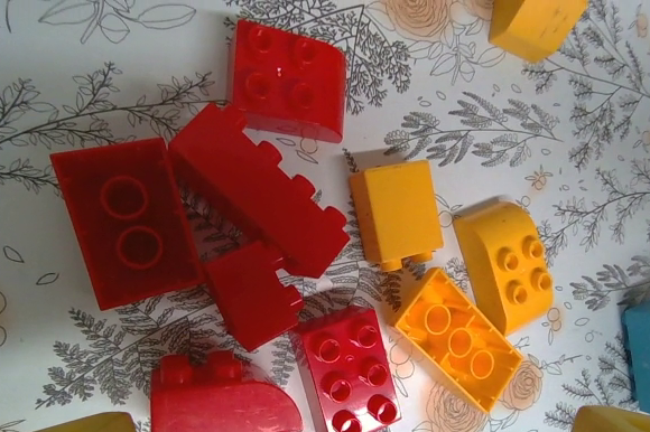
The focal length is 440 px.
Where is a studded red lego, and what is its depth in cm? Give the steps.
Location: (288, 77)
Opposite edges: (228, 70), (344, 91)
Size in the image = √((344 - 228)² + (91 - 70)²) = 118 px
Physical size ≈ 4.4 cm
Depth = focal length · physical size / size in the image = 440 · 4.4 / 118 = 16.4 cm
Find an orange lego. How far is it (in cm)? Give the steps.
Location: (439, 319)
Opposite edges: (435, 364), (483, 316)
Size in the image = √((483 - 435)² + (364 - 316)²) = 68 px
Physical size ≈ 3.0 cm
Depth = focal length · physical size / size in the image = 440 · 3.0 / 68 = 19.4 cm
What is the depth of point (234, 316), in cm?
13.9
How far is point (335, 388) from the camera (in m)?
0.166
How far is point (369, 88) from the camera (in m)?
0.190
